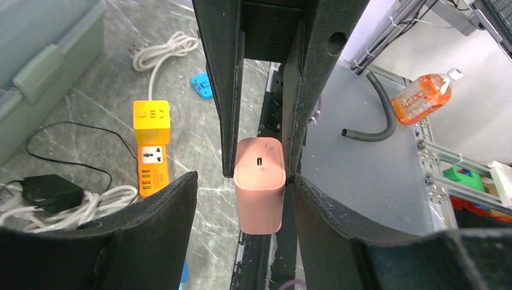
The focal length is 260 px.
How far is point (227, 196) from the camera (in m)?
0.524
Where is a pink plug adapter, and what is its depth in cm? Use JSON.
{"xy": [260, 174], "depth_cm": 13.9}
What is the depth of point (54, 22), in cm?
41.6
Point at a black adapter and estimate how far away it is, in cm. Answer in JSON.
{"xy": [52, 193], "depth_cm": 36.9}
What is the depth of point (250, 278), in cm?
46.3
